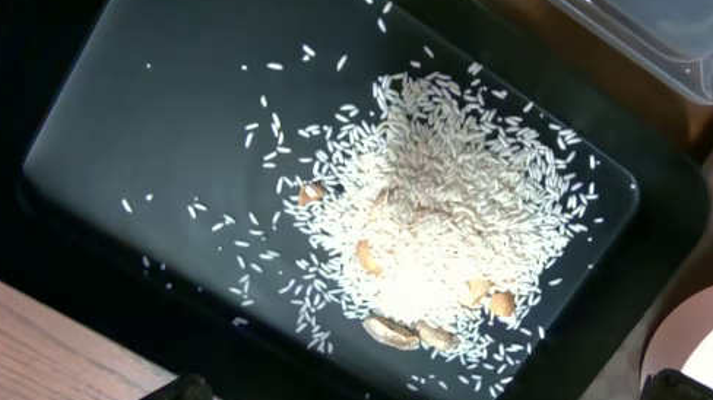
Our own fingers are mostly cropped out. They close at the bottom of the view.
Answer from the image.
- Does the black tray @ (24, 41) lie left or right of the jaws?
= left
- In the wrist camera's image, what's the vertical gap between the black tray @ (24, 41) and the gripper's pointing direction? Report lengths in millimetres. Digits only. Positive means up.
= 58
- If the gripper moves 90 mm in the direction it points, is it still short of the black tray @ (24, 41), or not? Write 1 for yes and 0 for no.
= 1
